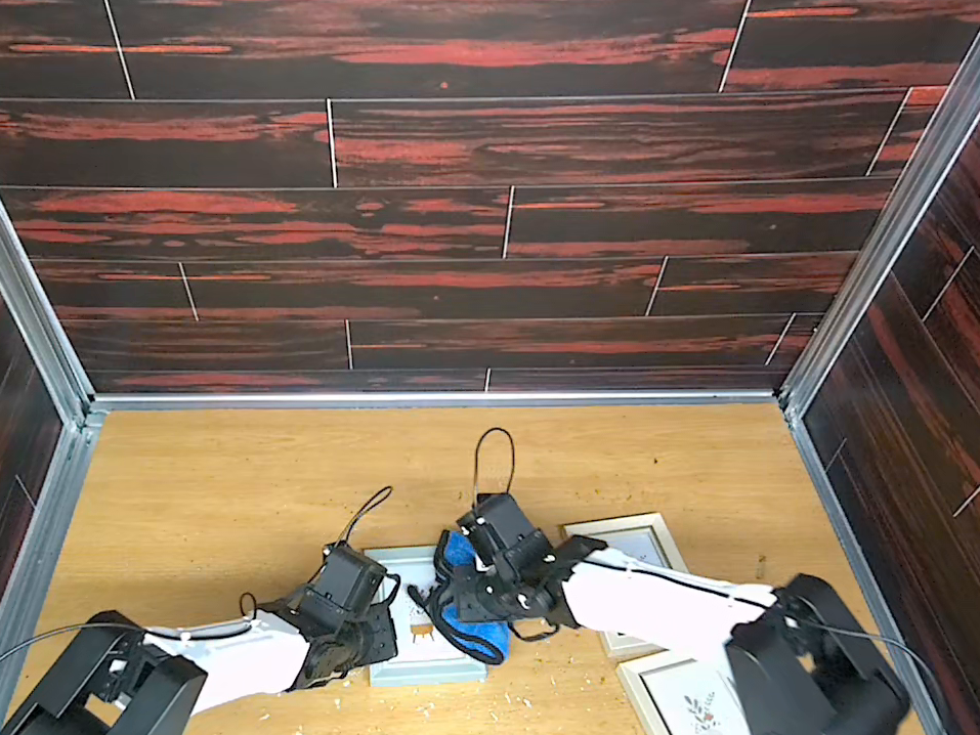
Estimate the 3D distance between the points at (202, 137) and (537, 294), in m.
0.50
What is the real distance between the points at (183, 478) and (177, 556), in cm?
14.3
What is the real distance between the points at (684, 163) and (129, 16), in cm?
66.4
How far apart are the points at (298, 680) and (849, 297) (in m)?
0.94
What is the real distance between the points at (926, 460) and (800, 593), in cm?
59.4
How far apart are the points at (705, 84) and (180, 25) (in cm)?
59.0
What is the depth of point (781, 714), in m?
0.49
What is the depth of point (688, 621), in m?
0.56
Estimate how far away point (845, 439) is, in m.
1.14
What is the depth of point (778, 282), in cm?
108.5
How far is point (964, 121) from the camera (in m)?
0.88
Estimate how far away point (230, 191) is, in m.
0.96
